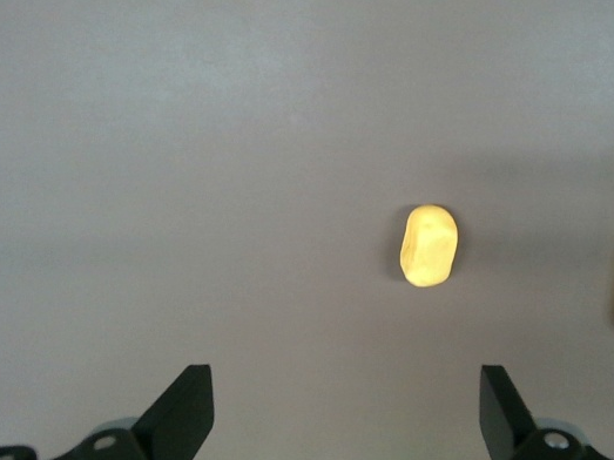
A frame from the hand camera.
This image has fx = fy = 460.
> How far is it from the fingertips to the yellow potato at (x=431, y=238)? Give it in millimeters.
330
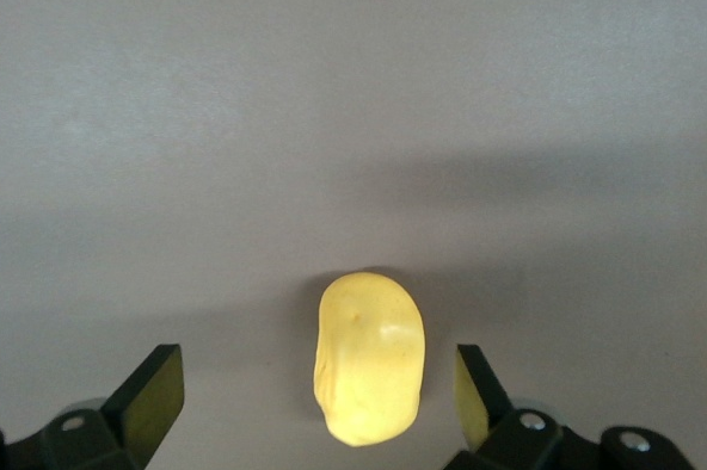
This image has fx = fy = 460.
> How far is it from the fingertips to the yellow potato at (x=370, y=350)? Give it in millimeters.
70
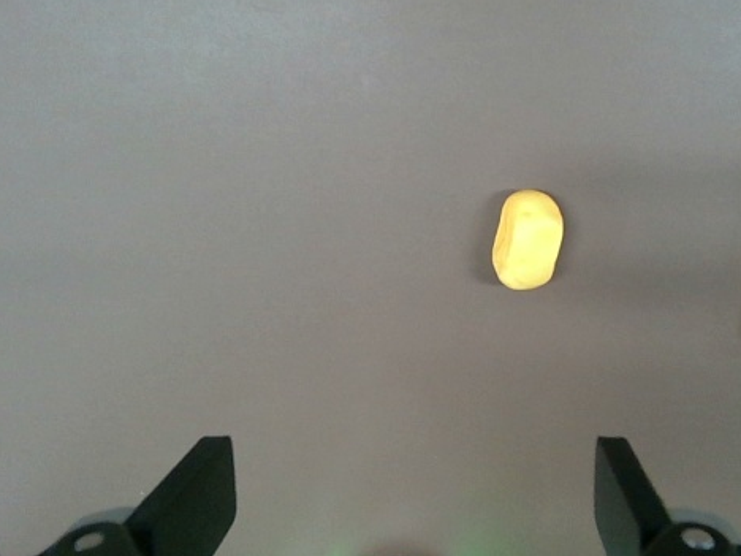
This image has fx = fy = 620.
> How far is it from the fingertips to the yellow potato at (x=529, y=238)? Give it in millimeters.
392
